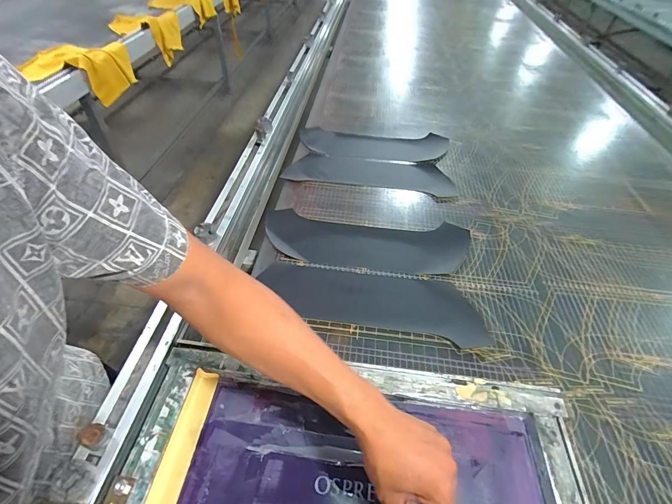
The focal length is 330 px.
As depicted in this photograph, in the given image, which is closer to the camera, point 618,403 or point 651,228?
point 618,403

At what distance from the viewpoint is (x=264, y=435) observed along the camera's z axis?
447mm

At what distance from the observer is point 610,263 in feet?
2.21

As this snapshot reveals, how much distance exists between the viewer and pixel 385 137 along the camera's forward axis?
982 millimetres

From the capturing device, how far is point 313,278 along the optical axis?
0.64 meters

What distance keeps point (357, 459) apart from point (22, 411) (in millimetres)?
357

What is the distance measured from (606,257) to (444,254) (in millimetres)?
338

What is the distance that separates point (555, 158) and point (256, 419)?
104.8cm

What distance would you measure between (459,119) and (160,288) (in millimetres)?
1029

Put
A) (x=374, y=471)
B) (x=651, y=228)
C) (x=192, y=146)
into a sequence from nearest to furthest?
(x=374, y=471) → (x=651, y=228) → (x=192, y=146)

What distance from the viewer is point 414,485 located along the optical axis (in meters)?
0.30

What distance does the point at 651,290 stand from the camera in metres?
0.63

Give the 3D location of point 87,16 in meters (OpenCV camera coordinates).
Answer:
(-1.196, -1.132, 1.601)

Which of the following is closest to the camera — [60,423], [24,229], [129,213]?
[24,229]

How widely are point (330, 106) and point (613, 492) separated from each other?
3.408 feet

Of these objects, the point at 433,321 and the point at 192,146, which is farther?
the point at 192,146

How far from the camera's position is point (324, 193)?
796mm

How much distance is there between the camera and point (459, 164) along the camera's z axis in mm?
922

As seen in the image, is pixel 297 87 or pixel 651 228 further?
pixel 297 87

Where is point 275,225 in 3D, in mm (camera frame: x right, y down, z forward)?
(-129, -56, 703)

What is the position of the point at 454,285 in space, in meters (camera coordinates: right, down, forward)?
(0.224, 0.064, 0.629)

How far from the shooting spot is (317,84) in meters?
1.12

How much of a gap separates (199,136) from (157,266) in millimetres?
1970
